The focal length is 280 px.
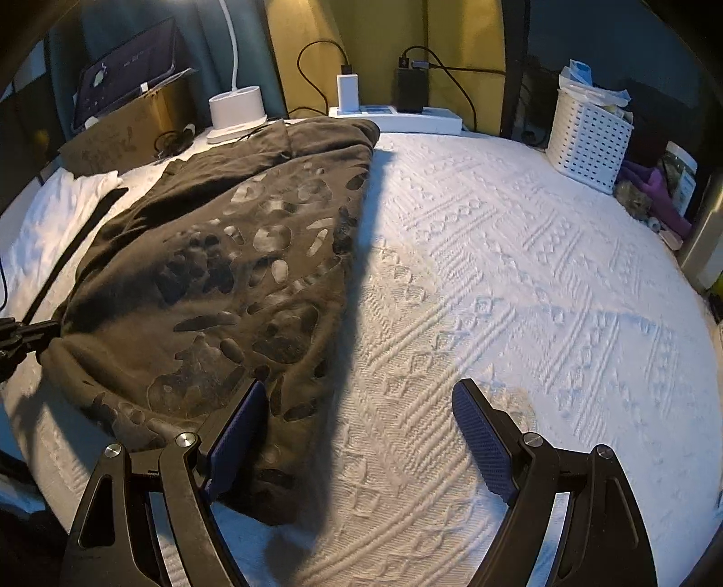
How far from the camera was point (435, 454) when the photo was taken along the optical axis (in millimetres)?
105

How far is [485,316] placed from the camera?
0.145 m

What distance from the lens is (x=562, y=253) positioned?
17.4 centimetres

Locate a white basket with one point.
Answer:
(587, 135)

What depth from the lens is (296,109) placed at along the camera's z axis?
378mm

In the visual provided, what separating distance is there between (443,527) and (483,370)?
0.254 feet

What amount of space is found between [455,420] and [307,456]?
0.066 meters

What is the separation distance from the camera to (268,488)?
0.271 ft

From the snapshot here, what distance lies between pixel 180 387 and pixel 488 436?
5.35 inches

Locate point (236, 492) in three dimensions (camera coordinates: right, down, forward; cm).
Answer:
(-4.6, 6.7, 7.9)

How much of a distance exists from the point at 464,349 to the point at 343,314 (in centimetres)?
6.6

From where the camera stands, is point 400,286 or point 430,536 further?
point 400,286

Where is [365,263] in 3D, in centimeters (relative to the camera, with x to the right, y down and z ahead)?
(0.3, -2.9, 17.1)

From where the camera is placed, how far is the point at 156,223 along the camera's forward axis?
0.175m

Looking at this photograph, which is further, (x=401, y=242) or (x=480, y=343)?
(x=401, y=242)

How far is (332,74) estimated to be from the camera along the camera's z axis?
0.991ft

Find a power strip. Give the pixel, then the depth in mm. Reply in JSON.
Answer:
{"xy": [397, 114], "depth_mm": 305}

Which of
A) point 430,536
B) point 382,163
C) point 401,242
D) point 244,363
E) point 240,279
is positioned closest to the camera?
point 430,536

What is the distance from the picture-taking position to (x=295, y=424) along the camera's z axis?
0.337ft
